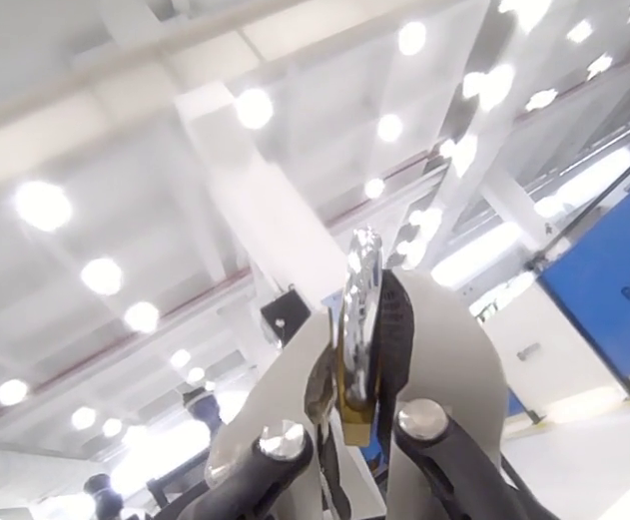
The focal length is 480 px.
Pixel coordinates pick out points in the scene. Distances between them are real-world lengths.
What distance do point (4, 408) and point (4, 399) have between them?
12.3 cm

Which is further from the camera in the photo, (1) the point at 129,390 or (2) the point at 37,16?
(1) the point at 129,390

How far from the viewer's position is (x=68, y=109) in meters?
3.548

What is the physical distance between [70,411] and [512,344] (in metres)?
5.515

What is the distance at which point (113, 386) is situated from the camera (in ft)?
20.551

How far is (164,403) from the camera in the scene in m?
6.733

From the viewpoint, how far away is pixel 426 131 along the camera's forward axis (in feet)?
19.315

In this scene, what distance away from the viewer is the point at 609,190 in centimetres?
231.4

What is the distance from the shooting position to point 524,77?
532.3 cm

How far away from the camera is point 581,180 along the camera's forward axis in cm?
614.2

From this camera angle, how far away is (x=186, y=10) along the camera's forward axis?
12.341ft

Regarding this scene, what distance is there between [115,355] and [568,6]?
6289 millimetres

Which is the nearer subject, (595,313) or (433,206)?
(595,313)

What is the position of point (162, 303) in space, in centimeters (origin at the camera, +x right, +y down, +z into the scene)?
(-184.0, 54.2, 603.3)

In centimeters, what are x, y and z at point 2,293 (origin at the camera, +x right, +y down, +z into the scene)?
(-282.4, 31.4, 459.7)

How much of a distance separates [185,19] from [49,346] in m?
3.769

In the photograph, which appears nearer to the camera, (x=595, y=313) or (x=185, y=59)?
(x=595, y=313)
